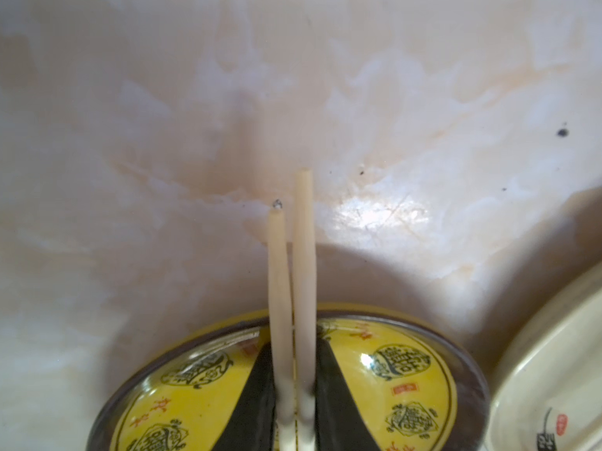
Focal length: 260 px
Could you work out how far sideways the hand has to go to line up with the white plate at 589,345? Right: 13 cm
